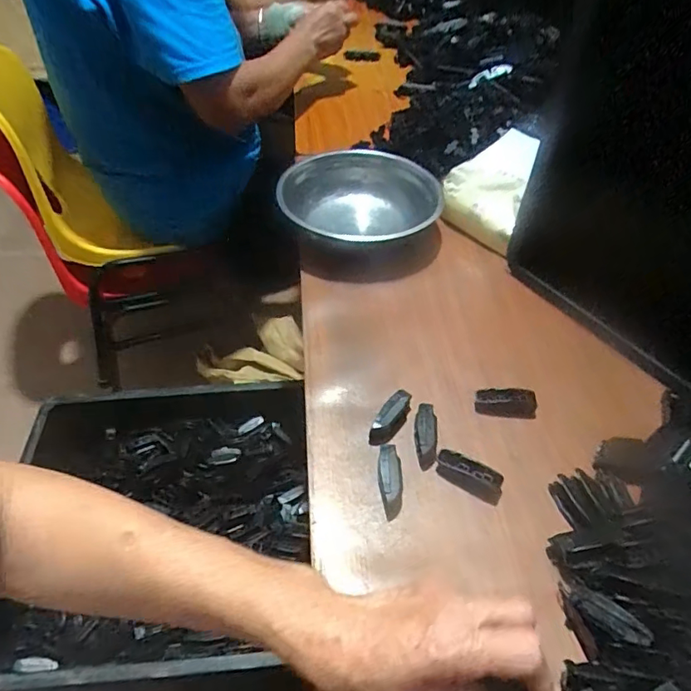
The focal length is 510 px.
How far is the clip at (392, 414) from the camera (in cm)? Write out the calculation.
Opposite edges: (407, 392), (373, 445)
Actual span: about 5.8 cm
Span in the image = sqrt((407 - 373)^2 + (445 - 392)^2) = 63 px
Depth = focal length * actual span / span in the image = 510 * 5.8 / 63 = 47.0 cm
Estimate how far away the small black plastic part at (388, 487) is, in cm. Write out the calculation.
Opposite edges: (386, 444), (394, 519)
Actual span: about 6.3 cm
Span in the image = sqrt((394 - 386)^2 + (519 - 444)^2) = 75 px
Depth = focal length * actual span / span in the image = 510 * 6.3 / 75 = 42.8 cm
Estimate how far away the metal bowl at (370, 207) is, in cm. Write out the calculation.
Opposite edges: (277, 204), (444, 204)
Actual span: about 22.2 cm
Span in the image = 444 - 277 = 167 px
Depth = focal length * actual span / span in the image = 510 * 22.2 / 167 = 67.8 cm
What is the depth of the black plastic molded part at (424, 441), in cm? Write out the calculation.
Opposite edges: (425, 403), (425, 470)
Actual span: about 6.1 cm
Span in the image = 470 - 403 = 67 px
Depth = focal length * actual span / span in the image = 510 * 6.1 / 67 = 46.4 cm
